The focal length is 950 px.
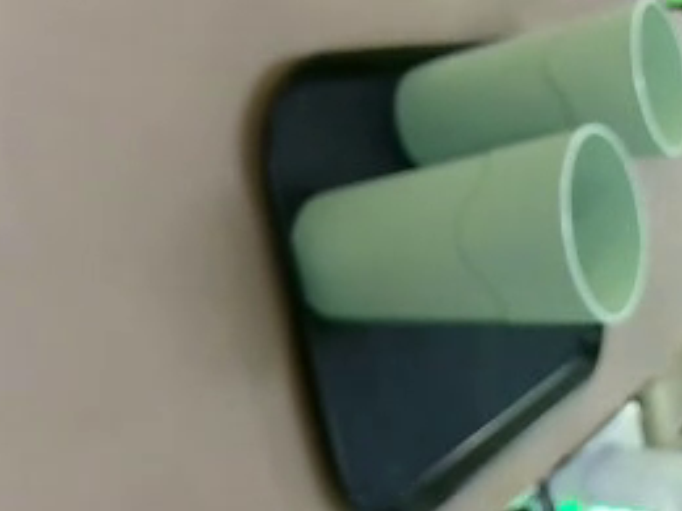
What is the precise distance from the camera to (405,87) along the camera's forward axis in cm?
55.9

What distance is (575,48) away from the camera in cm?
47.5

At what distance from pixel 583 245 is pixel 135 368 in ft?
0.713

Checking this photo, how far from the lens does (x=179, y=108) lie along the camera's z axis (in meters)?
0.434

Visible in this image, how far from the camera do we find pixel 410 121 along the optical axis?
1.821 feet

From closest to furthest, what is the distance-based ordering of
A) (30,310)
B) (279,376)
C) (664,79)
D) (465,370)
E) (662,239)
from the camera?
(30,310) → (279,376) → (664,79) → (465,370) → (662,239)

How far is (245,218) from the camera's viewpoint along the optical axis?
0.463 meters

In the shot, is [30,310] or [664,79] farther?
[664,79]

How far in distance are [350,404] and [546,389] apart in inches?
8.65

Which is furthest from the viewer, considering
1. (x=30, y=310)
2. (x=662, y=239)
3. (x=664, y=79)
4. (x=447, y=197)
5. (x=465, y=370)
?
(x=662, y=239)

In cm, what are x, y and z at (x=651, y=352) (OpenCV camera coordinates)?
(28.2, 9.1, 84.2)

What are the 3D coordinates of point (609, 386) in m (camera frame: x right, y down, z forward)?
(0.221, 0.110, 0.768)

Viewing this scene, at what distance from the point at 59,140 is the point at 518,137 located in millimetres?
243

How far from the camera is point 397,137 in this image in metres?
0.563

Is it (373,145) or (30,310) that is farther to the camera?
(373,145)

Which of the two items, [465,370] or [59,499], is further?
[465,370]

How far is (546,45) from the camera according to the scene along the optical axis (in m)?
0.488

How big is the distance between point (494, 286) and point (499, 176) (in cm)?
4.7

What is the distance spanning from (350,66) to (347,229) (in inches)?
4.44

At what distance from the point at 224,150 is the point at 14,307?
13.8 centimetres

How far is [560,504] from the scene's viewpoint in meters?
0.975

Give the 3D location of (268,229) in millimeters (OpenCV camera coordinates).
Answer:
(-36, -13, 475)

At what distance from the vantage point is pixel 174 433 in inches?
16.39
